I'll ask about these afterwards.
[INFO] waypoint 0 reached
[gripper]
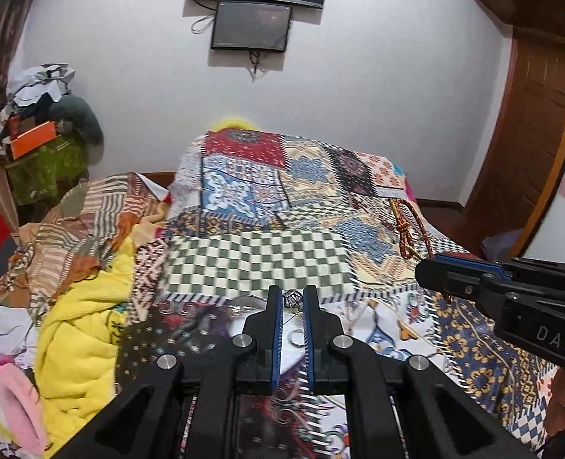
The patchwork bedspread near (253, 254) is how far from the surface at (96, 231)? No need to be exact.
approximately 0.64 metres
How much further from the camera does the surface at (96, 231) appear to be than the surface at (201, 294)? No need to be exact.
approximately 0.36 metres
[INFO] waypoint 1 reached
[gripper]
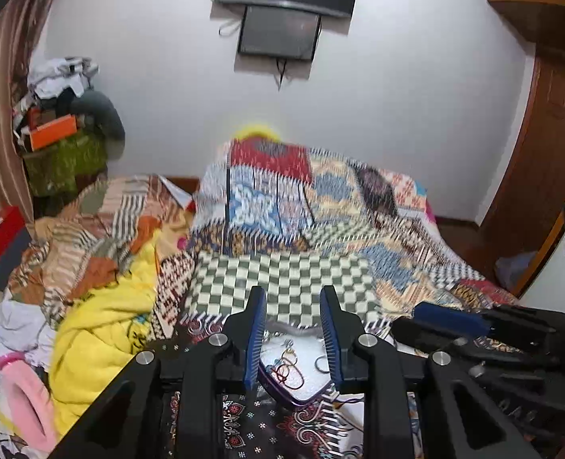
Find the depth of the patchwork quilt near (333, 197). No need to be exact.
approximately 0.66 metres
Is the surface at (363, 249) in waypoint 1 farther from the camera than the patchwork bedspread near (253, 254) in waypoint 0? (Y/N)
Y
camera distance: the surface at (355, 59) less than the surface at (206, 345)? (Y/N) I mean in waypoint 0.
N
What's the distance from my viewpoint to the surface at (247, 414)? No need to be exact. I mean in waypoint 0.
approximately 0.17 metres
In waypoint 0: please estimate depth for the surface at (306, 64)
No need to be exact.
approximately 1.16 metres
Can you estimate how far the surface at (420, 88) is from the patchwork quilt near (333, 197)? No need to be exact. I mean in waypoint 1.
approximately 1.22 metres
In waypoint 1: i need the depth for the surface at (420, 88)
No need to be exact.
approximately 1.20 metres
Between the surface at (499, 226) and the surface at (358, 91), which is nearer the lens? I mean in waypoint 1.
the surface at (358, 91)
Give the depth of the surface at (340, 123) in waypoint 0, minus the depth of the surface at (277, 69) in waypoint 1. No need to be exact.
0.28 metres
